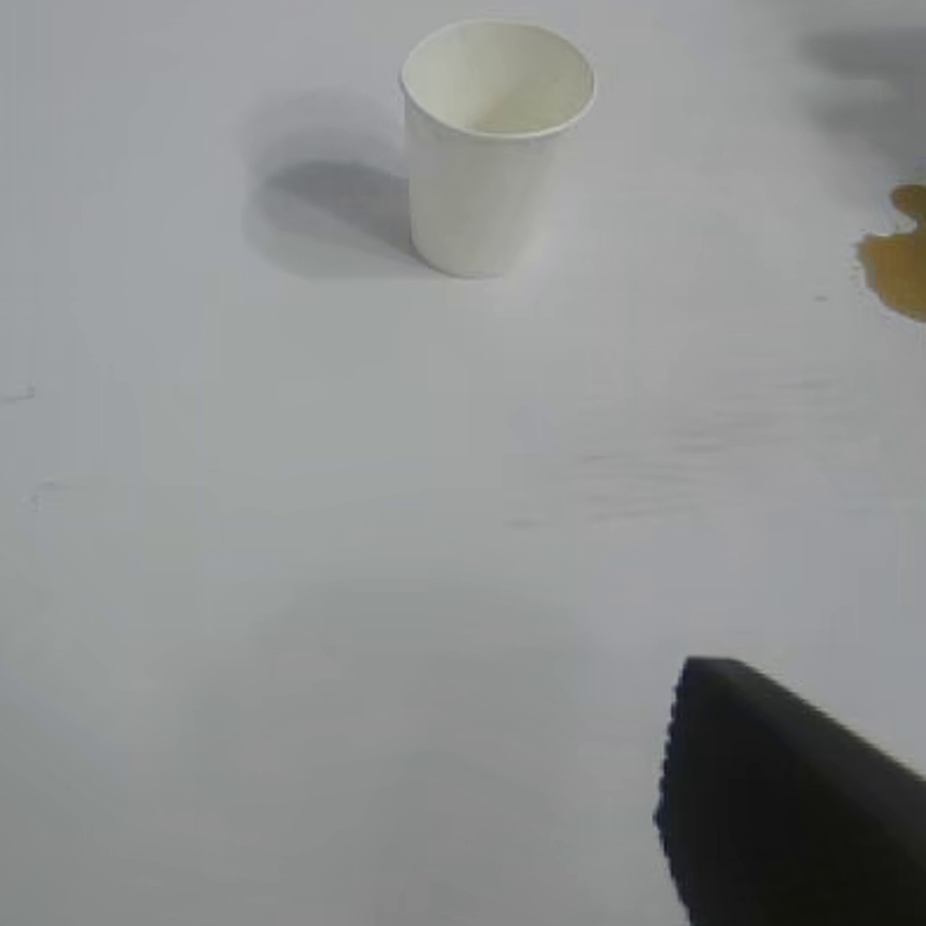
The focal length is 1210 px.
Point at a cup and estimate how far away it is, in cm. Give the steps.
Position in the image: (494, 90)
Edge pixels: (420, 253), (525, 23)
Span in pixels = √((525 − 420)² + (253 − 23)²) = 253 px
True span ≈ 9.7 cm
Distance = focal length × true span / span in pixels = 1210 × 9.7 / 253 = 46.4 cm
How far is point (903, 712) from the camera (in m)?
0.392
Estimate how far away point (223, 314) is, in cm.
49.5
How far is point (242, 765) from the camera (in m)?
0.384
